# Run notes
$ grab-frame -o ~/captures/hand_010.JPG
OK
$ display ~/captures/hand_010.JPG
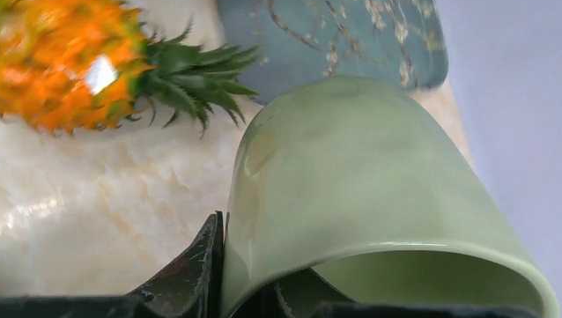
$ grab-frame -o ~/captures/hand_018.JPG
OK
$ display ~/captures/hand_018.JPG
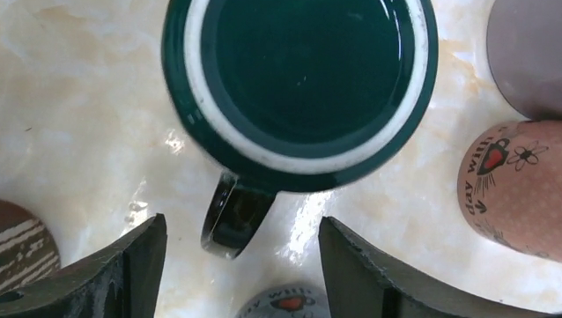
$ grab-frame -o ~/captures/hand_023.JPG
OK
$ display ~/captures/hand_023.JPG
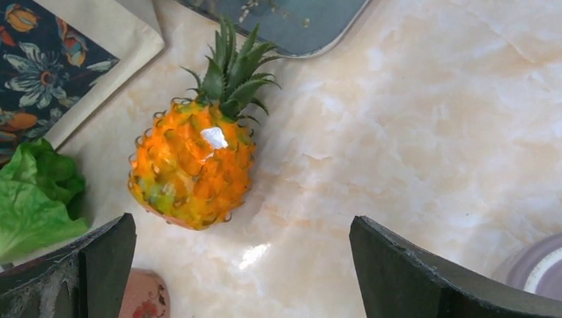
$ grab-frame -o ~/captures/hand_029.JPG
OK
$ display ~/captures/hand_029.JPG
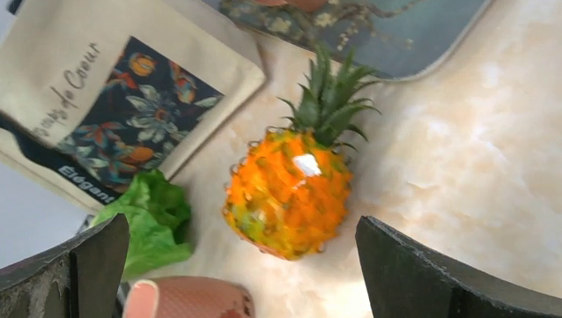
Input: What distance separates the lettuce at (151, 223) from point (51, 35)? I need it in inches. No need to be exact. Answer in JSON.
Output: {"value_in": 9}
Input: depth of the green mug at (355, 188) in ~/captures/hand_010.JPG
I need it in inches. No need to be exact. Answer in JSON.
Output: {"value_in": 4}
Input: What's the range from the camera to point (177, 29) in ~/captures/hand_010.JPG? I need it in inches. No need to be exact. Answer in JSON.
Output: {"value_in": 13}
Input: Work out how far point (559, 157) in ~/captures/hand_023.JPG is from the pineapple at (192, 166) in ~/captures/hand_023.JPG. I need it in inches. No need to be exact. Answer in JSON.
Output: {"value_in": 10}
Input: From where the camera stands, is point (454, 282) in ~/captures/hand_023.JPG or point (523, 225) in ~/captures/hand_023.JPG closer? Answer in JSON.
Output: {"value": "point (454, 282) in ~/captures/hand_023.JPG"}
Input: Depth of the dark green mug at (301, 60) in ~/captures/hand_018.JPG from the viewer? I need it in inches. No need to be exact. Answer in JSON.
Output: {"value_in": 4}
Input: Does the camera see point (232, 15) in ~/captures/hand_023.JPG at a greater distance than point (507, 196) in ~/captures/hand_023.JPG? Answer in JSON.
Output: {"value": true}
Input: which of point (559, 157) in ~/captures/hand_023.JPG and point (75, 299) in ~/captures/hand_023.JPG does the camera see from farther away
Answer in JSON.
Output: {"value": "point (559, 157) in ~/captures/hand_023.JPG"}
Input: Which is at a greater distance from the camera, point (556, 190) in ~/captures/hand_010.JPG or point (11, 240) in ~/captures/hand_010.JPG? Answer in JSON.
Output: {"value": "point (556, 190) in ~/captures/hand_010.JPG"}
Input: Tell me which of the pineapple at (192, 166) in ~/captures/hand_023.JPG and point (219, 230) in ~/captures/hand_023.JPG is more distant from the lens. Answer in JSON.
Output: {"value": "point (219, 230) in ~/captures/hand_023.JPG"}
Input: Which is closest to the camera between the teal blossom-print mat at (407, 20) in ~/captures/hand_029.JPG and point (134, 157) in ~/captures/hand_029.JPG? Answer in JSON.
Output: {"value": "teal blossom-print mat at (407, 20) in ~/captures/hand_029.JPG"}
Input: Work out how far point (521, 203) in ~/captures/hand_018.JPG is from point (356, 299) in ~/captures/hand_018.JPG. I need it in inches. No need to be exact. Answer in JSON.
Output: {"value_in": 5}
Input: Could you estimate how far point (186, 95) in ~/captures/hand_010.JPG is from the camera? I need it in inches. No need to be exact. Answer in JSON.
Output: {"value_in": 10}
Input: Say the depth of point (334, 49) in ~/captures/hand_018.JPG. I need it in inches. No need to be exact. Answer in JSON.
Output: {"value_in": 4}
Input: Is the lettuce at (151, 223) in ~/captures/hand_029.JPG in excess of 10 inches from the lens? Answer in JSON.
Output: {"value": true}
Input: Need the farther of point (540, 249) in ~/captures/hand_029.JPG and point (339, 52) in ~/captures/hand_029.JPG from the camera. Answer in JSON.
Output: {"value": "point (339, 52) in ~/captures/hand_029.JPG"}
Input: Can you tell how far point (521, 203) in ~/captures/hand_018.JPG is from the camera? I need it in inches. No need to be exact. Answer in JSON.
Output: {"value_in": 7}
